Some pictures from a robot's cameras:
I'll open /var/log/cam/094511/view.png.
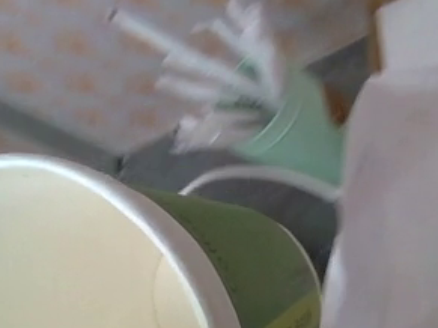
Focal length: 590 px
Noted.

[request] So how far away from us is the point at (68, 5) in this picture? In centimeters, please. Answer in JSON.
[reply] {"answer_cm": 75.1}
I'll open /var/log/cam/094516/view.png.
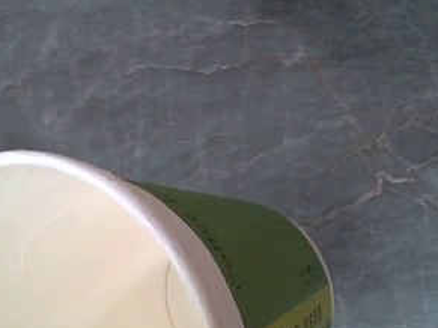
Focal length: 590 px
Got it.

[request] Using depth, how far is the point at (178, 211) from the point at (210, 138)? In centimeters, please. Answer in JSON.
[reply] {"answer_cm": 16.9}
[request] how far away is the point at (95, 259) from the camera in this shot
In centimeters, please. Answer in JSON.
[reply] {"answer_cm": 16.1}
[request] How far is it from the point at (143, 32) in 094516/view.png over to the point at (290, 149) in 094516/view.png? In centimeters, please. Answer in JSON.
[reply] {"answer_cm": 10.6}
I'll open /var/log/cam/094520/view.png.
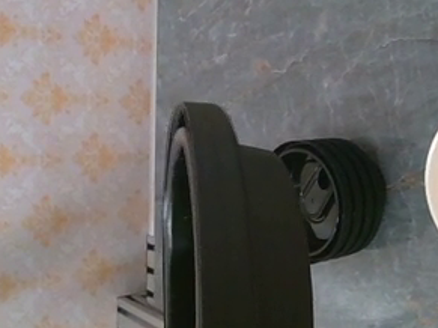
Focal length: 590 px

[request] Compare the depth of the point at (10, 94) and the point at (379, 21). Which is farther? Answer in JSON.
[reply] {"answer": "point at (10, 94)"}
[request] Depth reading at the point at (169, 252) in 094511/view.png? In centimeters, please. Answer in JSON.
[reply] {"answer_cm": 9.3}
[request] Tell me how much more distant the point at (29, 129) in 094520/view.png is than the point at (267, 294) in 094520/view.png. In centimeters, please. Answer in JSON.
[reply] {"answer_cm": 56.5}
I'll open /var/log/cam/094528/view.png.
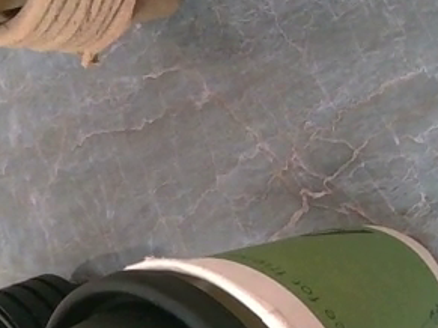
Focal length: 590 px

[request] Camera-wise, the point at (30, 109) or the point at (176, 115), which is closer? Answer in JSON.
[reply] {"answer": "point at (176, 115)"}
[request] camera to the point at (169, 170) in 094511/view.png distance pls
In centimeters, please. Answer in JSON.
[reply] {"answer_cm": 92.1}
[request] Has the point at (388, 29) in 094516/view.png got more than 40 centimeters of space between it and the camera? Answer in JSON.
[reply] {"answer": false}
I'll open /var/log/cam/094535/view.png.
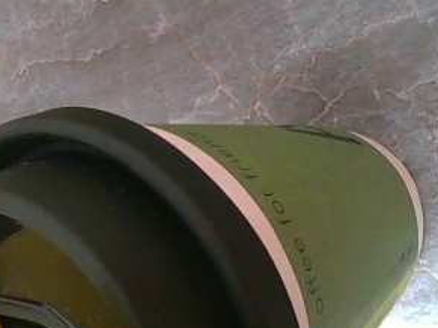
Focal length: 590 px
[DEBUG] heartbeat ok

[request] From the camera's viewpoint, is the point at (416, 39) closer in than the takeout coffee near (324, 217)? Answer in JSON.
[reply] {"answer": false}
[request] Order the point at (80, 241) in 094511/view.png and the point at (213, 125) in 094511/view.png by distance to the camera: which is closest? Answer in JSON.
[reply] {"answer": "point at (80, 241) in 094511/view.png"}
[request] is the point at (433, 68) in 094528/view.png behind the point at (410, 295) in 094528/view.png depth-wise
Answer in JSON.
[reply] {"answer": true}
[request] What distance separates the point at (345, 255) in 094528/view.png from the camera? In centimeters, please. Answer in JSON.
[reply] {"answer_cm": 17.2}
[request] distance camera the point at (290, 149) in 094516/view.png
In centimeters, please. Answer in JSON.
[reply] {"answer_cm": 25.6}
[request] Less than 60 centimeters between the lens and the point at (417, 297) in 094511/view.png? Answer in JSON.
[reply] {"answer": true}
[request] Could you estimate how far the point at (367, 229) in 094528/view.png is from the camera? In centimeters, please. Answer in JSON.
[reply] {"answer_cm": 21.6}
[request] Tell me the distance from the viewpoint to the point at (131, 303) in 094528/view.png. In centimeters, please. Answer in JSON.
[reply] {"answer_cm": 14.2}
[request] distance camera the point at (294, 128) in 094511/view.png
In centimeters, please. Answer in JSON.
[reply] {"answer_cm": 55.3}
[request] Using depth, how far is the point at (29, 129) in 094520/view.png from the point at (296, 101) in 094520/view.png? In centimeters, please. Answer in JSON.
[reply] {"answer_cm": 32.5}
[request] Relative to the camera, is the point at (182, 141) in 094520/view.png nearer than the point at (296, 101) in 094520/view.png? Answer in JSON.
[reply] {"answer": true}
